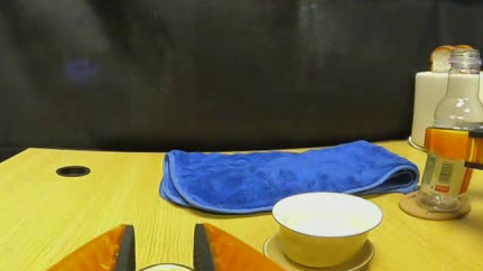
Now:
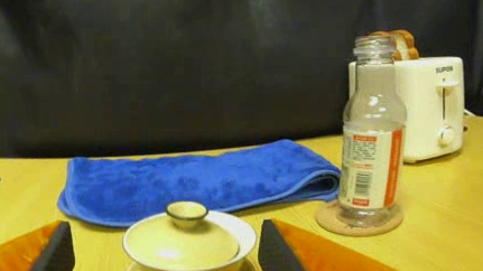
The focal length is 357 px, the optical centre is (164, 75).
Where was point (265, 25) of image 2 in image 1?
[343, 34]
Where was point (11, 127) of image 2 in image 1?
[97, 119]
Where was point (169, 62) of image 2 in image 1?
[257, 64]
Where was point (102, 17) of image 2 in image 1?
[197, 18]
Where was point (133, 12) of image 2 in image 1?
[225, 16]
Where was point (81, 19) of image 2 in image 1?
[176, 19]
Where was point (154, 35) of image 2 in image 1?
[244, 38]
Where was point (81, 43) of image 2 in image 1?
[175, 42]
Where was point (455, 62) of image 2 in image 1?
out of view
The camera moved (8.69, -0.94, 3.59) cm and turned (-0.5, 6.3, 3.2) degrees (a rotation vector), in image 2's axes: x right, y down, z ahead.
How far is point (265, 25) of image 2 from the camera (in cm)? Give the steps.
In image 1: (343, 34)
Lens distortion: too large to triangulate
Depth ≈ 60.5 cm
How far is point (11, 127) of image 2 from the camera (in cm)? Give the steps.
In image 1: (97, 119)
Lens distortion: too large to triangulate
Depth ≈ 61.1 cm
